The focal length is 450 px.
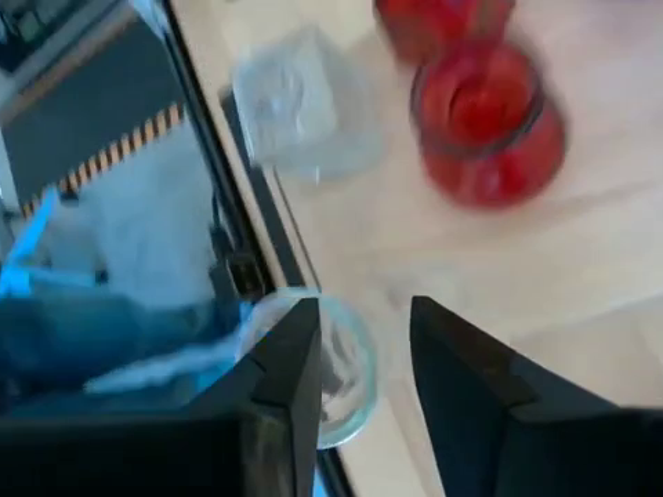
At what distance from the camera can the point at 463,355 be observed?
7.5cm

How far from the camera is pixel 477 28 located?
20.9 cm

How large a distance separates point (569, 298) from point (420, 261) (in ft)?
0.263

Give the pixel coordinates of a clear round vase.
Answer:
[347, 372]

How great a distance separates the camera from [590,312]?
0.229 m

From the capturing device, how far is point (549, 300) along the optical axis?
238 millimetres

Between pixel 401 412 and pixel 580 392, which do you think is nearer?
pixel 580 392

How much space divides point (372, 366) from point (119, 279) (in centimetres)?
148.3

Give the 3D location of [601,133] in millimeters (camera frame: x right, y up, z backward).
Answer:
(135, 57, -225)

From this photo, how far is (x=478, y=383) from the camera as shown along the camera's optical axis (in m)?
0.069

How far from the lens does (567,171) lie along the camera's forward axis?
231 mm

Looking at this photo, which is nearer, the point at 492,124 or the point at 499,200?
the point at 492,124

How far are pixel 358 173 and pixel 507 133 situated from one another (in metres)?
0.136

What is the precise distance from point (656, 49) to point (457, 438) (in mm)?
230

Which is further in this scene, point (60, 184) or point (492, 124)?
point (60, 184)

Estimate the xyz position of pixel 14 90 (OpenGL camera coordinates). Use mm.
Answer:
(-1216, 606, -1670)

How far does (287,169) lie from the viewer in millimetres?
243

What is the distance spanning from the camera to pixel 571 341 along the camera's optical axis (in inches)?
14.25
